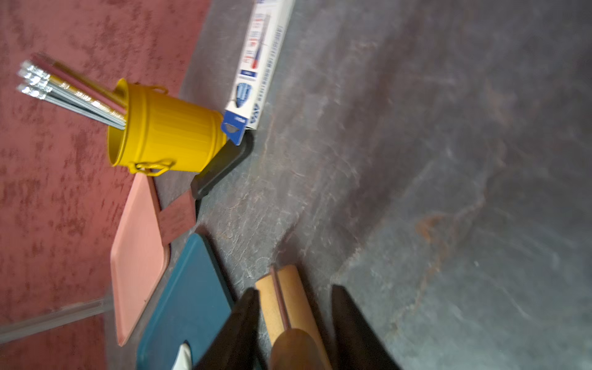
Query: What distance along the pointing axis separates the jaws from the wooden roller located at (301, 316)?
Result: It's 1.6 inches.
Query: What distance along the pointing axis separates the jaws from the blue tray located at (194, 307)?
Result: It's 5.5 inches.
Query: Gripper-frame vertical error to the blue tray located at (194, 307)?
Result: Shift 8.4 inches down.
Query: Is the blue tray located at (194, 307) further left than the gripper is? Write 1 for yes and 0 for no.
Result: 1
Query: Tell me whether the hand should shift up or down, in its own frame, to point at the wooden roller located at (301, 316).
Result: You'd move down.
